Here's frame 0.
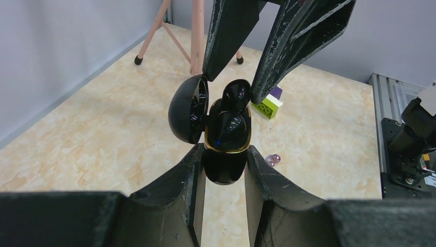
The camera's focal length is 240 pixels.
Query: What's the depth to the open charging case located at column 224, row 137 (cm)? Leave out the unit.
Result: 11.0
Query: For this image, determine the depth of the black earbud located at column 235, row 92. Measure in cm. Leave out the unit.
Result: 12.5
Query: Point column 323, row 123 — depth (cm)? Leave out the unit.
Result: 58.2
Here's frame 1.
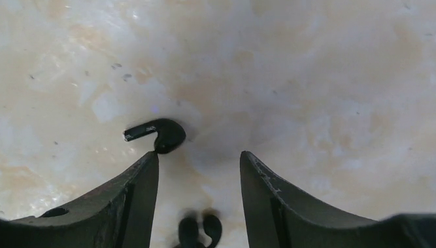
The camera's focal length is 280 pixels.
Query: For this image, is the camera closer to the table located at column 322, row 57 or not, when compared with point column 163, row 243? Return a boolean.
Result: True
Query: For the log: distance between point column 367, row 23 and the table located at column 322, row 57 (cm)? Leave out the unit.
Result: 2.5
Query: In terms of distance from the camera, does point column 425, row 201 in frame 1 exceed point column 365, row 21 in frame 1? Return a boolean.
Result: True
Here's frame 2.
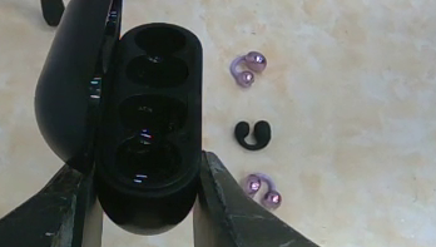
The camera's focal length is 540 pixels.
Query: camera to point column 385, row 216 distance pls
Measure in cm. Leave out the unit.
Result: 40.0
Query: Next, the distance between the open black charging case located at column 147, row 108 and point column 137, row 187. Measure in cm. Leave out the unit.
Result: 2.5
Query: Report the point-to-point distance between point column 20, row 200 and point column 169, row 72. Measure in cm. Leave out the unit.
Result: 27.1
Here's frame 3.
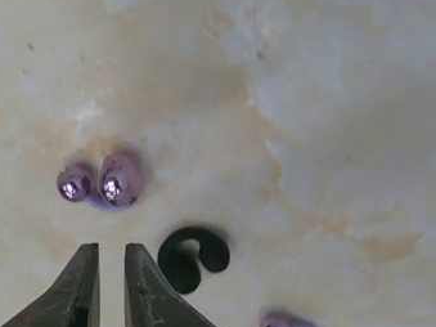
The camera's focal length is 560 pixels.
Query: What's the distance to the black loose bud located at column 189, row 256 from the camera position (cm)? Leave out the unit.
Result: 21.3
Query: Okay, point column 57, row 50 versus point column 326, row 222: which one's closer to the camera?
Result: point column 57, row 50
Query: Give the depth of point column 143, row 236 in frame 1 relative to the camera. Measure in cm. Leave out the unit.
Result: 10.8
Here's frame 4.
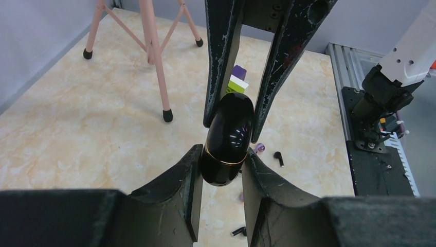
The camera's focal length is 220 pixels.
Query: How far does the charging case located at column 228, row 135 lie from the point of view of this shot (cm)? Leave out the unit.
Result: 11.0
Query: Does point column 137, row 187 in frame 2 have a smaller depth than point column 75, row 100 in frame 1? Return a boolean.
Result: True
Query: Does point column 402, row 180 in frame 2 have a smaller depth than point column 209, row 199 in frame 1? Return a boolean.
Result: False
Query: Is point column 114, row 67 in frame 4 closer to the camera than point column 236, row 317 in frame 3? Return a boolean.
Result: False
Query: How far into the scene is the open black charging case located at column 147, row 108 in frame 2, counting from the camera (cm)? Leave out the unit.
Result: 13.1
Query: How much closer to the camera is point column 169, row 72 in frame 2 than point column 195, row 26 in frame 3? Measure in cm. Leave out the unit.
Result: 2.7
